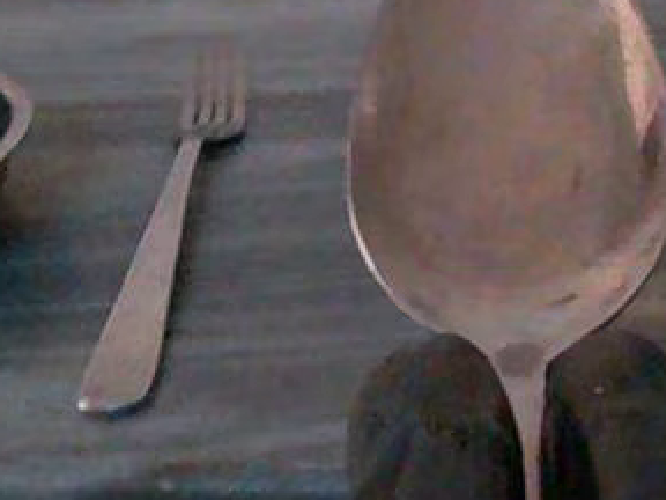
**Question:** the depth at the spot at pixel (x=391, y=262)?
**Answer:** Estimated at 127 millimeters.

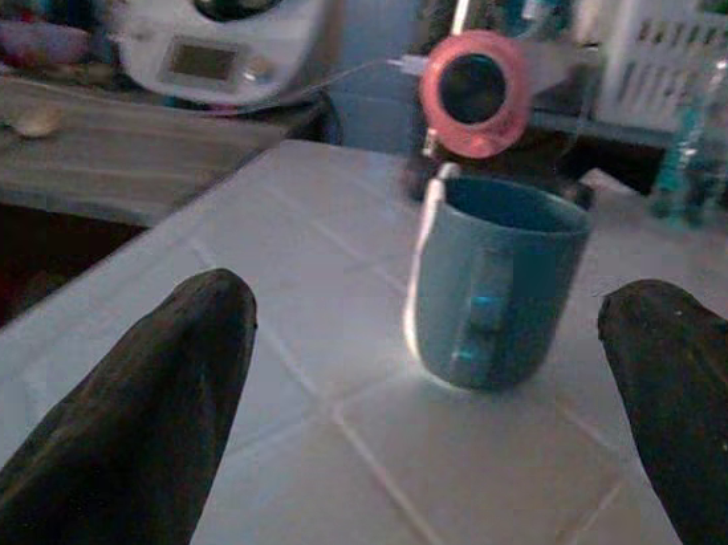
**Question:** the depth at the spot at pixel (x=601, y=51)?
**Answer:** Estimated at 594 millimeters.

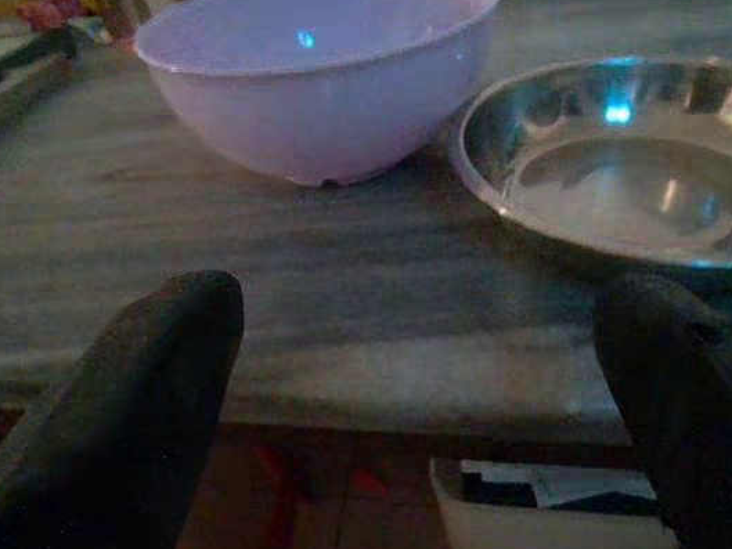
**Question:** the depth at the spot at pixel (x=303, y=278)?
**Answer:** Estimated at 198 millimeters.

